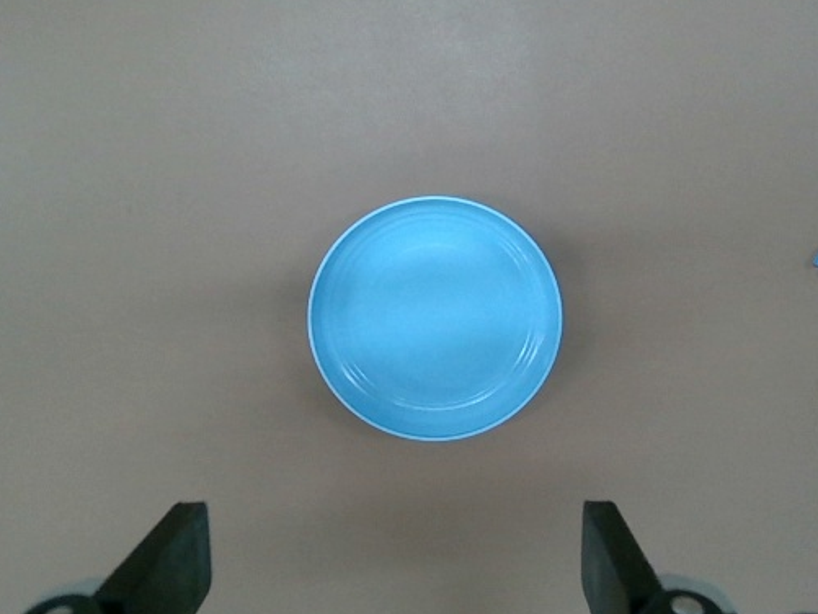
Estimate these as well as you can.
Give me the width of the blue plate, please.
Approximately 19.6 cm
please estimate depth for the blue plate
Approximately 50.9 cm
